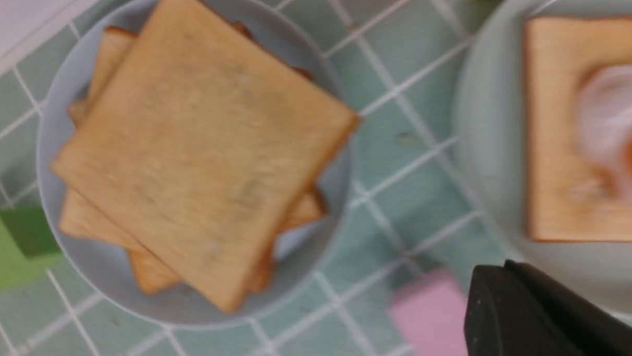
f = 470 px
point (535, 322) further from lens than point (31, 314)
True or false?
False

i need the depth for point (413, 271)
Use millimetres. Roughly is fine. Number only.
263

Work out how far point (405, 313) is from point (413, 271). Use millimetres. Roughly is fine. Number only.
39

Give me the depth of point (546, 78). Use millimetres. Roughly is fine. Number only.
238

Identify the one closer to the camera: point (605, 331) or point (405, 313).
point (605, 331)

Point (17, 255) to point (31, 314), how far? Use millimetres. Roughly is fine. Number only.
56

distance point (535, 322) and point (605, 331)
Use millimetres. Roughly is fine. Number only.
12

